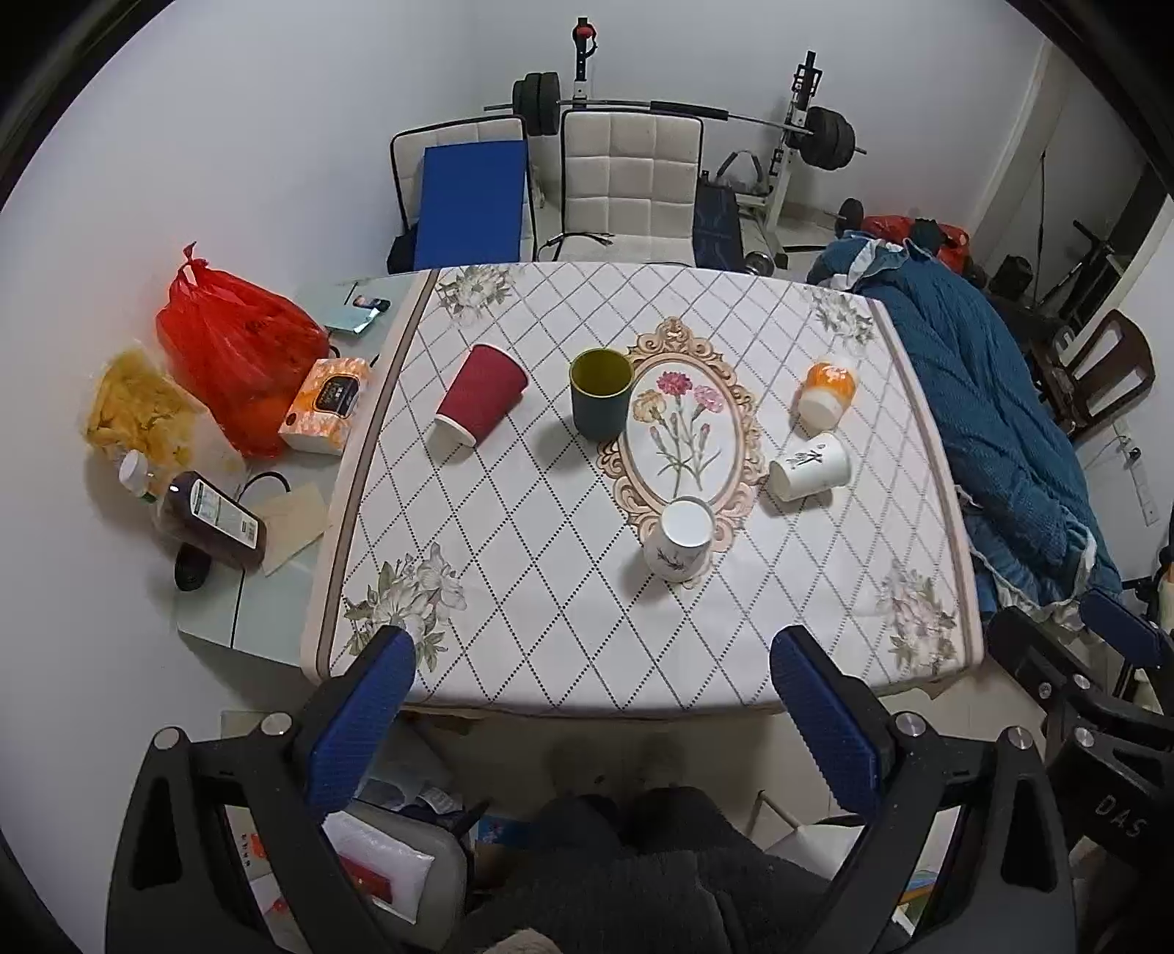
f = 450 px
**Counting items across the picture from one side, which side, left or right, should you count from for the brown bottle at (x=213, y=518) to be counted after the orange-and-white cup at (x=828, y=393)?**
right

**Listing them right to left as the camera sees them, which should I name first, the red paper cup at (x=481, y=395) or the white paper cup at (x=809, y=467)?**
the white paper cup

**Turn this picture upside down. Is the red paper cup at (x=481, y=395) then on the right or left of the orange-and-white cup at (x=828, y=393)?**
right

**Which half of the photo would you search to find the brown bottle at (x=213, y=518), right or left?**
left

